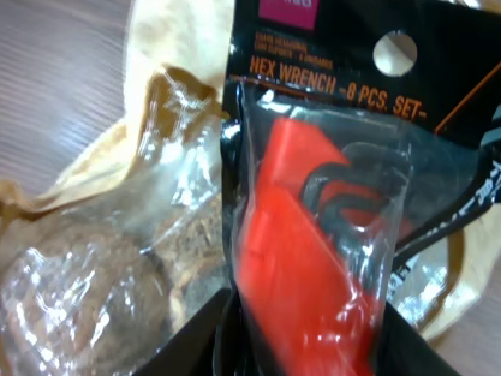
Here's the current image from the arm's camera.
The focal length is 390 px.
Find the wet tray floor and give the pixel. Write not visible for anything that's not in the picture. not visible
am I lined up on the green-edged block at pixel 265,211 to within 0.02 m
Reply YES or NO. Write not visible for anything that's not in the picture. not visible
